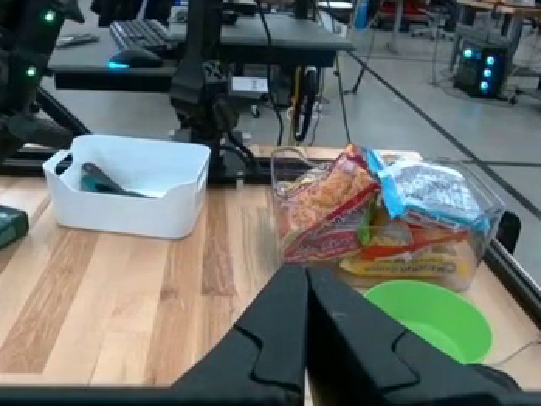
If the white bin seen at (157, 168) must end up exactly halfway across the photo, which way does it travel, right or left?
right

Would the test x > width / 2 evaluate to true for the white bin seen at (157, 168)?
no

